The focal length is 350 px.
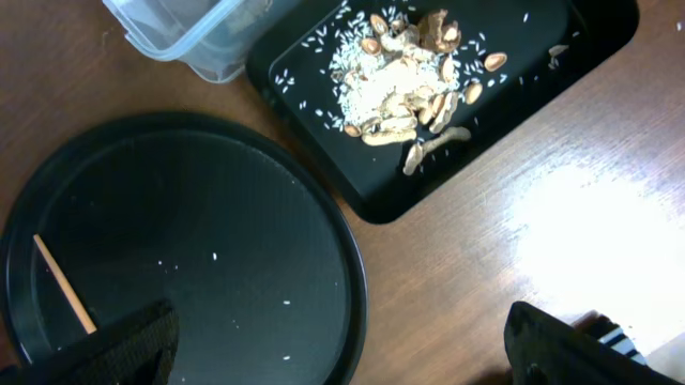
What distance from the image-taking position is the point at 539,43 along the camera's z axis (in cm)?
30.3

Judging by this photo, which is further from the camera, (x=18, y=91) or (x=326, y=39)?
(x=18, y=91)

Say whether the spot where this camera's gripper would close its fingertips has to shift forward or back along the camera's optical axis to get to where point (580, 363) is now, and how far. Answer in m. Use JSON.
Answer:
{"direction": "back", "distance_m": 0.029}

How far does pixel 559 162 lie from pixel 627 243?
0.104 meters

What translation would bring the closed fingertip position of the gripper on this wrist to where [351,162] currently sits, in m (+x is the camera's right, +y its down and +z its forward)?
(0.011, -0.062, 0.230)

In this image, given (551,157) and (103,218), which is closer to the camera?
(551,157)

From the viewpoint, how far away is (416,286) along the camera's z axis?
0.341 metres

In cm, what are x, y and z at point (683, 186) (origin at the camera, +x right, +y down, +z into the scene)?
(31.5, -0.5, 31.6)

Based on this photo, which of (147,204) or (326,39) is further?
(147,204)

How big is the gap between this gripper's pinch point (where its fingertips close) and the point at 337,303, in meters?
0.260

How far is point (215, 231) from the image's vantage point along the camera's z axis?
34.0cm

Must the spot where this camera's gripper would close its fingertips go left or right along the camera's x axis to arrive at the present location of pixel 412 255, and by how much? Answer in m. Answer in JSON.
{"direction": "right", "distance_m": 0.071}

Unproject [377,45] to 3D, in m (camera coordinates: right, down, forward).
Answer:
(0.033, -0.128, 0.304)

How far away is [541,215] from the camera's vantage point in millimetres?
326

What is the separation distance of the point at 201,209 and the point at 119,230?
9.0cm

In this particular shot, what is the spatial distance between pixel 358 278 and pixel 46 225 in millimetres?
320

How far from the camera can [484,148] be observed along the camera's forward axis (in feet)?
0.957

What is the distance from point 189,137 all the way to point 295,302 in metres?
0.190

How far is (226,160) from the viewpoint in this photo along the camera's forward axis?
331mm

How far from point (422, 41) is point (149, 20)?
0.216 m

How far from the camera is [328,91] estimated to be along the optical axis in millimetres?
317

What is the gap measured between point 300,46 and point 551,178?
0.858 ft

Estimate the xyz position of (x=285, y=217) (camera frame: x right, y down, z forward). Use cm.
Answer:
(-5.2, 2.5, 33.4)

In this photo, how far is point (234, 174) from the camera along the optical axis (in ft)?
1.088

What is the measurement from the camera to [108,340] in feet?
0.227
